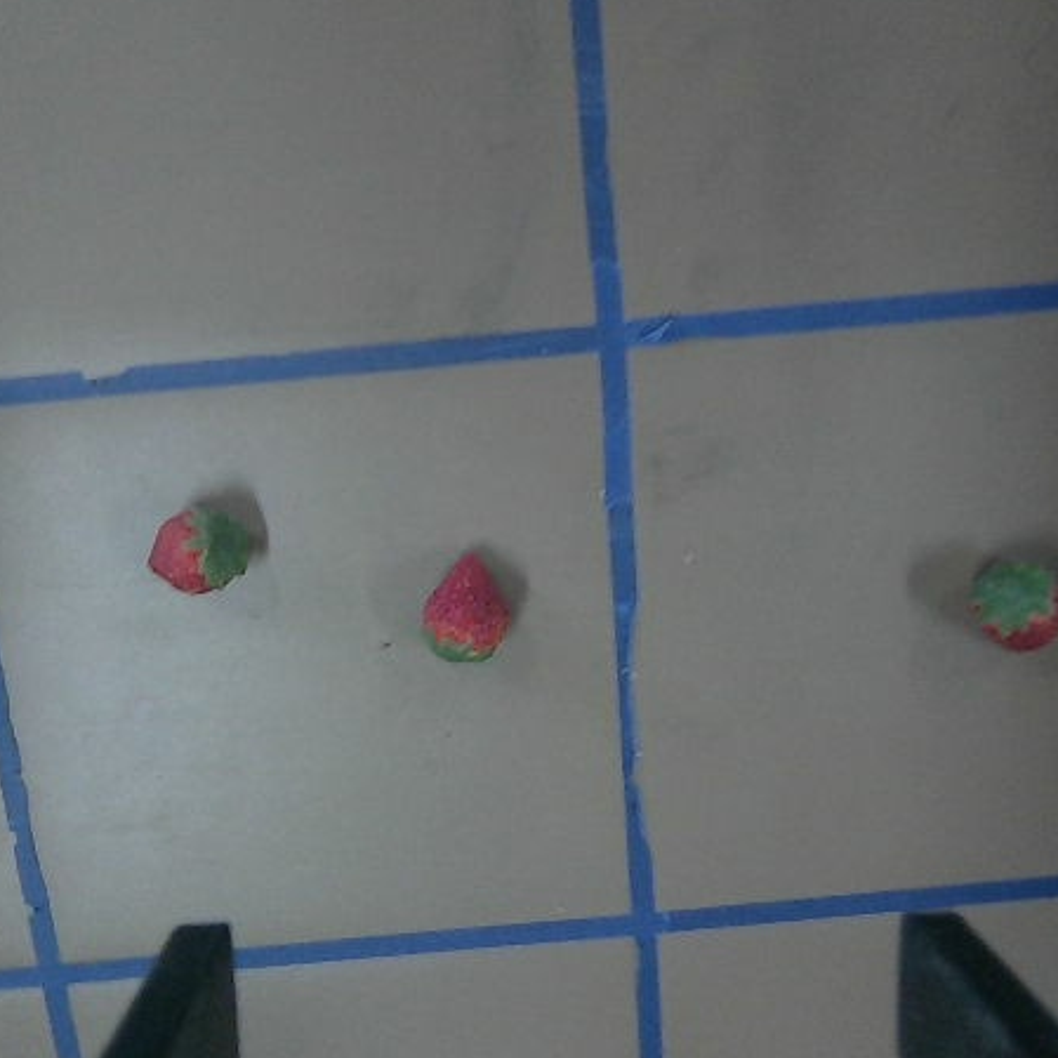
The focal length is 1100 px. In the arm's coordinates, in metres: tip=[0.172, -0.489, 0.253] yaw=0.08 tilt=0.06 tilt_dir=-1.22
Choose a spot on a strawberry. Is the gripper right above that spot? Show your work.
Strawberry: at (465, 618)
Going straight down, the gripper lands at: (504, 596)
Gap right in the picture ≈ -0.015 m
Gap up in the picture ≈ -0.004 m
Picture right, in the arm's axes = (cos(yaw), sin(yaw)) = (cos(0.08), sin(0.08)) = (0.997, 0.080)
Picture up, in the arm's axes = (-sin(yaw), cos(yaw)) = (-0.080, 0.997)
Move = gap right × picture right + gap up × picture up = -0.015 × (0.997, 0.080) + (-0.004) × (-0.080, 0.997) = (-0.015, -0.005) m
Goal = tip + move = (0.172, -0.489) + (-0.015, -0.005) = (0.157, -0.494) m
Length of the move = √((-0.015)² + (-0.005)²) = 0.016 m
Lined up (within 0.02 m)? 0.016 < 0.02, so yes
